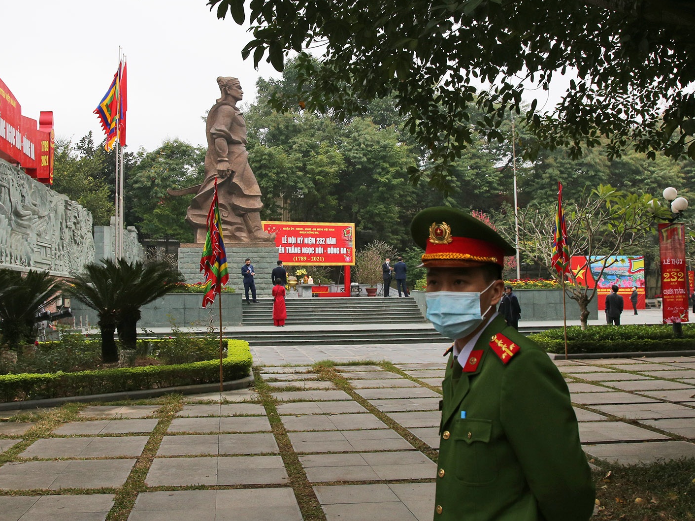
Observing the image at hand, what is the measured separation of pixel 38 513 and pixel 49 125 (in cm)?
2654

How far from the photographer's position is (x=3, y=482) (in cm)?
536

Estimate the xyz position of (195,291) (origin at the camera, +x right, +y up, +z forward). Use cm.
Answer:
(-469, -95, 2195)

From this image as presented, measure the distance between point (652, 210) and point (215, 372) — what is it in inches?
435

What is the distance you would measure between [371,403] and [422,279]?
23453 millimetres

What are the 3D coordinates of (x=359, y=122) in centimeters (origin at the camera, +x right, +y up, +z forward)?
(66, 781, 4038)

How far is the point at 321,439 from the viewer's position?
7.03m

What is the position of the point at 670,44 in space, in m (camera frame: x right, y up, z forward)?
(2.87, 1.92, 6.43)

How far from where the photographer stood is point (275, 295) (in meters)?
20.8

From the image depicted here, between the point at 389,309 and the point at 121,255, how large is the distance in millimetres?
9067

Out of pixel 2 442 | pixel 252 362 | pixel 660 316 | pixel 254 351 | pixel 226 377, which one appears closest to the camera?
pixel 2 442

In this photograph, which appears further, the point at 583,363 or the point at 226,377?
the point at 583,363

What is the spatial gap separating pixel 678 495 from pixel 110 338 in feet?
28.2

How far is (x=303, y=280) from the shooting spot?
2959cm

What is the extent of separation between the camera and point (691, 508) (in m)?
4.53

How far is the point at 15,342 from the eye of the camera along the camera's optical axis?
1212 cm

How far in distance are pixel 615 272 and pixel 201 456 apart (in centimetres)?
3166

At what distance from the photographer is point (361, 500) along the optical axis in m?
5.00

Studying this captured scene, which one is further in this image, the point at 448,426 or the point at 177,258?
the point at 177,258

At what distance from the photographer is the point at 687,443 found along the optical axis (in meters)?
6.60

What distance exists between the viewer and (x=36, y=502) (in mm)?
4875

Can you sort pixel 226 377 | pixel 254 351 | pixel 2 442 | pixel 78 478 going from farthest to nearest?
pixel 254 351
pixel 226 377
pixel 2 442
pixel 78 478

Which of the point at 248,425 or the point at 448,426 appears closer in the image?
the point at 448,426
